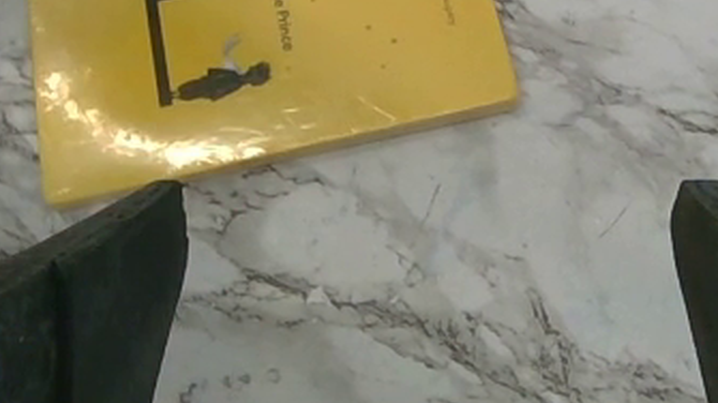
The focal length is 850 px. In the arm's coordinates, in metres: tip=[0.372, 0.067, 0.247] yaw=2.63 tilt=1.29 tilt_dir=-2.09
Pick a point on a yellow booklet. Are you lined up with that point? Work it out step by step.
Yellow booklet: pixel (281, 13)
Going straight down, the gripper lands at: (424, 349)
Error right in the image: about -0.069 m
Error up in the image: about 0.150 m
Image right, in the arm's axes = (cos(yaw), sin(yaw)) = (cos(2.63), sin(2.63)) = (-0.872, 0.490)
Image up, in the arm's axes = (-sin(yaw), cos(yaw)) = (-0.490, -0.872)
Move = error right * image right + error up * image up = -0.069 * (-0.872, 0.490) + 0.150 * (-0.490, -0.872) = (-0.013, -0.165) m
New position = tip + move = (0.372, 0.067) + (-0.013, -0.165) = (0.359, -0.098) m
Length of the move = sqrt((-0.013)^2 + (-0.165)^2) = 0.166 m
Lined up (within 0.02 m)? 0.166 >= 0.02, so no
